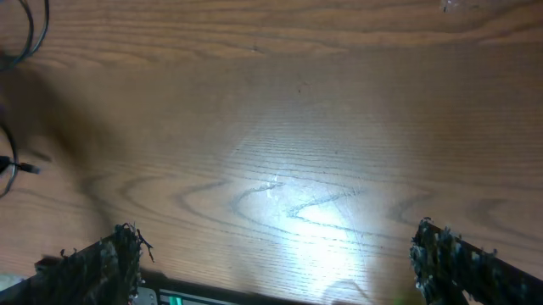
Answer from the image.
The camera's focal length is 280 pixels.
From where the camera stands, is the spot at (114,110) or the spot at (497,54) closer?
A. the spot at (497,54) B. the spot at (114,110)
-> A
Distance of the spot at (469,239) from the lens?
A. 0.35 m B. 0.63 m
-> A
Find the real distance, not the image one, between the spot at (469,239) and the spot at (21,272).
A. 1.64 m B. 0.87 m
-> B
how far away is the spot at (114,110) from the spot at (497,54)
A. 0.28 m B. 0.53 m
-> B
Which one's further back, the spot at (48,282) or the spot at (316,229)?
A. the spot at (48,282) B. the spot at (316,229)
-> B
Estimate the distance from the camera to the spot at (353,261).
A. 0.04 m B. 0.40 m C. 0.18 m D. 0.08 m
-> B
